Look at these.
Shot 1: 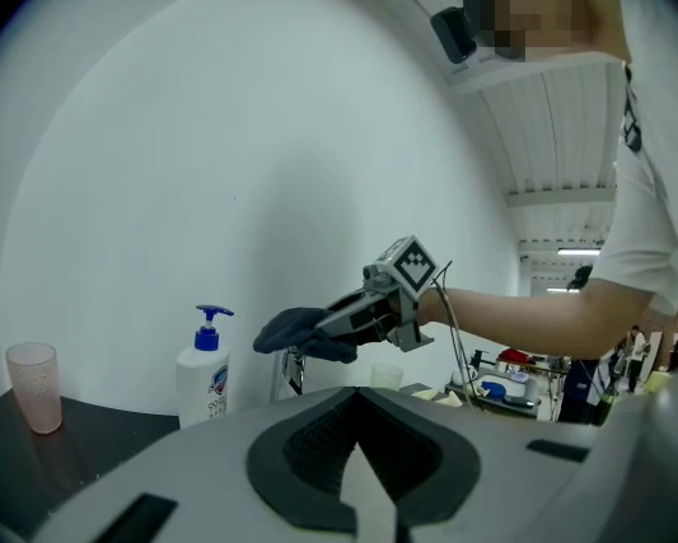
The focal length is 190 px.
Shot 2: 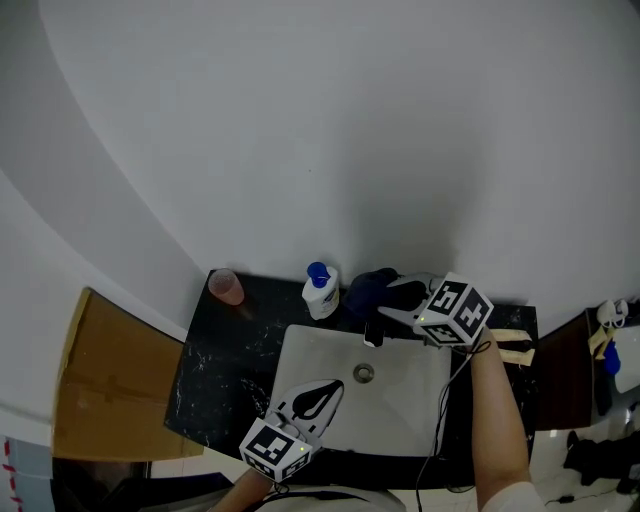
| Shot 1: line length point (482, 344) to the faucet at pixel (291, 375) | 1.55 m |
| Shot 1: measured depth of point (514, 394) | 0.68 m |
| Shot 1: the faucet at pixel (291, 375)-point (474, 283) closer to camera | The faucet at pixel (291, 375) |
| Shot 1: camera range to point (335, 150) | 0.44 m |
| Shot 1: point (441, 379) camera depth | 0.77 m |
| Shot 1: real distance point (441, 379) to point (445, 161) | 1.09 m |
